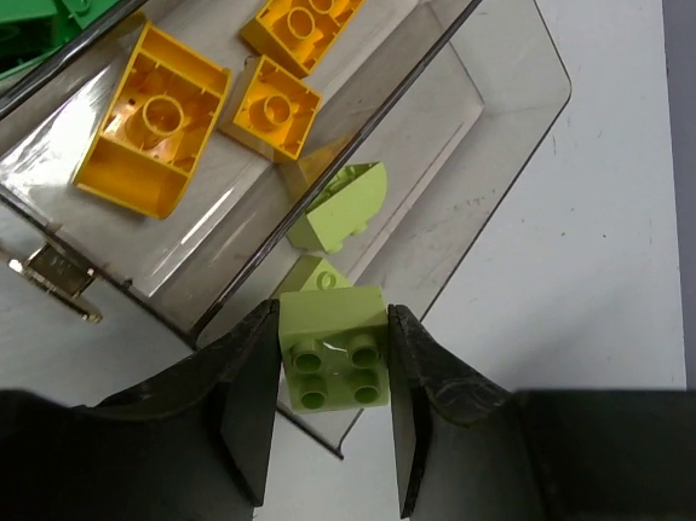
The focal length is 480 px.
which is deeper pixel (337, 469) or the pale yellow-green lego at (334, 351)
pixel (337, 469)
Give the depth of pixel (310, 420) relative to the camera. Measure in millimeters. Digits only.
180
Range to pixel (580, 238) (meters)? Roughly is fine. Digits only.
0.38
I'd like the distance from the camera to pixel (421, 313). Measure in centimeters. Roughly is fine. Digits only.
21
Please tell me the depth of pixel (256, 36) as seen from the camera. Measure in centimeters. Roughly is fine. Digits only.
20
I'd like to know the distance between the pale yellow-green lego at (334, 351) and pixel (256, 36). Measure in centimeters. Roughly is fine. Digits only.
14
